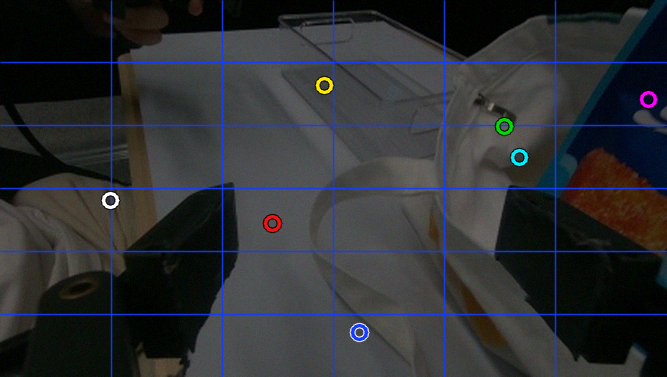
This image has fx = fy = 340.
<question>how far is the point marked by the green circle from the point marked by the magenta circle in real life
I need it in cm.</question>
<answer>8.9</answer>
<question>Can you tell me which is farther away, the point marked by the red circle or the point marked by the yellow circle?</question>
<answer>point marked by the yellow circle</answer>
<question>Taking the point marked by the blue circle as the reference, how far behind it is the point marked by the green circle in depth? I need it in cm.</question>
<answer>4.9</answer>
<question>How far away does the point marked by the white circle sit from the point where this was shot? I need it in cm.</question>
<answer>32.5</answer>
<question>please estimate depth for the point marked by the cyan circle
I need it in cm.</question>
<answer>26.4</answer>
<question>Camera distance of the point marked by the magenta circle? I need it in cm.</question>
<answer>18.5</answer>
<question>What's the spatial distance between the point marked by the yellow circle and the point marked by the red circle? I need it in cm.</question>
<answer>18.3</answer>
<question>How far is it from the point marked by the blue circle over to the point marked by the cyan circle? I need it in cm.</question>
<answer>17.9</answer>
